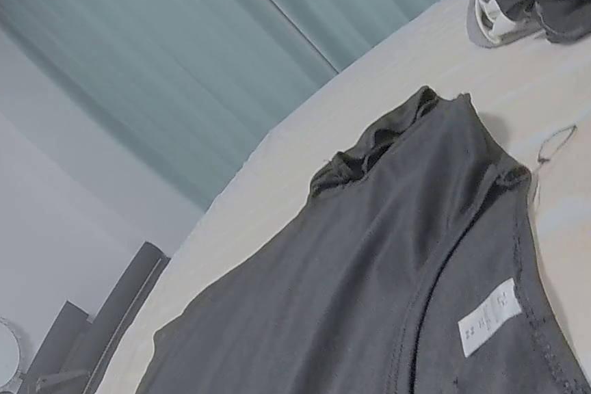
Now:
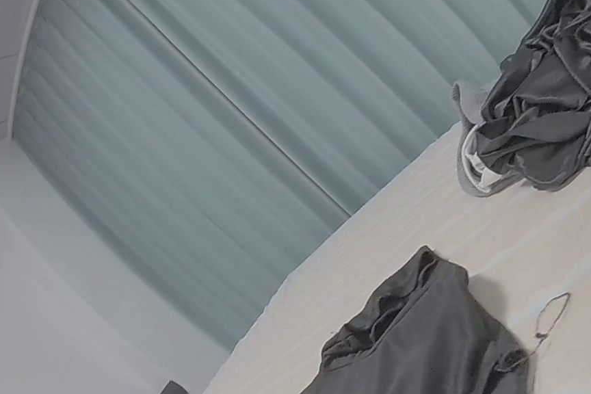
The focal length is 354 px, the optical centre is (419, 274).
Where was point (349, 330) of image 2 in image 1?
[342, 158]
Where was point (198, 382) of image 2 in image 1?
[173, 242]
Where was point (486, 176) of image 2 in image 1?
[499, 25]
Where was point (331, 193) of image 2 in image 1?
[322, 50]
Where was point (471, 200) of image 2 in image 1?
[479, 50]
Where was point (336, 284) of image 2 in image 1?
[323, 133]
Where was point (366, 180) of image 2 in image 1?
[361, 39]
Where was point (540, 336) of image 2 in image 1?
[542, 160]
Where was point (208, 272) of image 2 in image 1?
[186, 129]
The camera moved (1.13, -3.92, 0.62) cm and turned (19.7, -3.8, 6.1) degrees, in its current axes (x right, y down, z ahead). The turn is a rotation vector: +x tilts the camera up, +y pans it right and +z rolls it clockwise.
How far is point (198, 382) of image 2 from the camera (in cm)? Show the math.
In image 1: (173, 242)
Lens distortion: too large to triangulate
Depth ≈ 225.4 cm
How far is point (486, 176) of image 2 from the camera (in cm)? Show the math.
In image 1: (499, 25)
Lens distortion: too large to triangulate
Depth ≈ 38.0 cm
